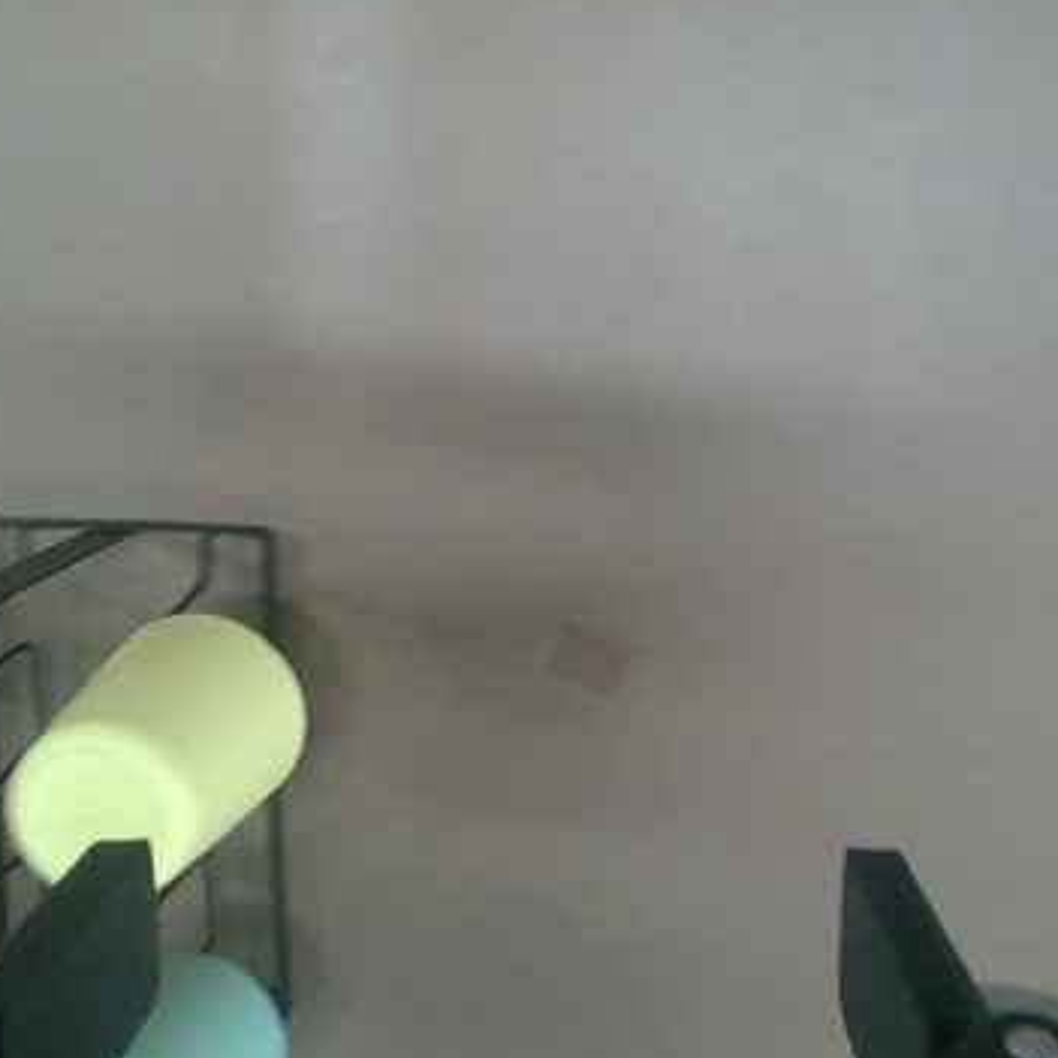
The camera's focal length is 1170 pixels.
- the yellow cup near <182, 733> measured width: 6.4 cm
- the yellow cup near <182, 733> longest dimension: 10.6 cm
